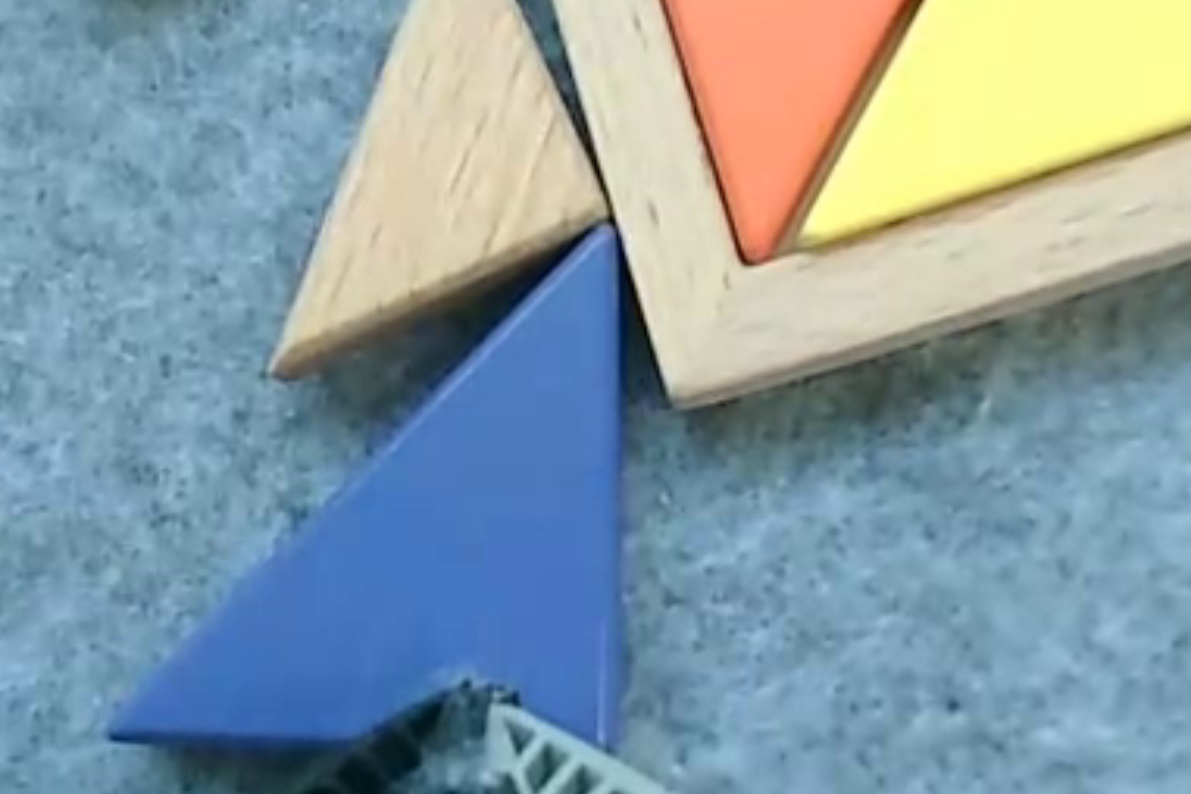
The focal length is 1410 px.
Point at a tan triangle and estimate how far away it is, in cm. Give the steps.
Location: (467, 179)
Opposite edges: (363, 128), (602, 220)
Apparent span = √((602 − 363)² + (220 − 128)²) = 256 px
Actual span ≈ 2.3 cm
Distance from the camera = focal length × actual span ÷ apparent span = 1410 × 2.3 ÷ 256 = 12.7 cm
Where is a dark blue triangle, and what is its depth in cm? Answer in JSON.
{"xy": [461, 564], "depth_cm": 12.2}
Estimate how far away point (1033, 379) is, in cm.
12.5
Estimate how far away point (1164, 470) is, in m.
0.12
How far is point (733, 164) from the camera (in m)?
0.12
